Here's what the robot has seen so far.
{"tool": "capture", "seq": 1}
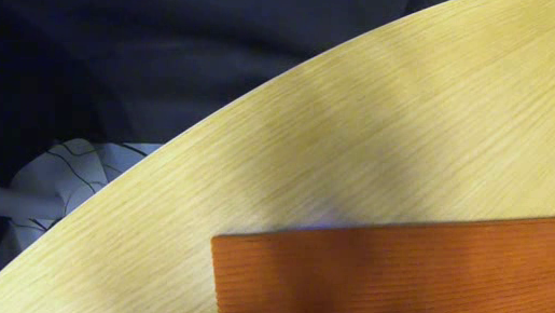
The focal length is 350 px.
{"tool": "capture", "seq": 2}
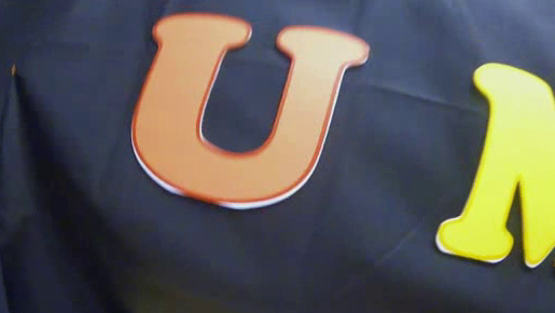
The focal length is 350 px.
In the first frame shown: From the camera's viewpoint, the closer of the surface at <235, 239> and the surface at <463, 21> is the surface at <235, 239>.
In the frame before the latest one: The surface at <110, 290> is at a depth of 12.4 centimetres.
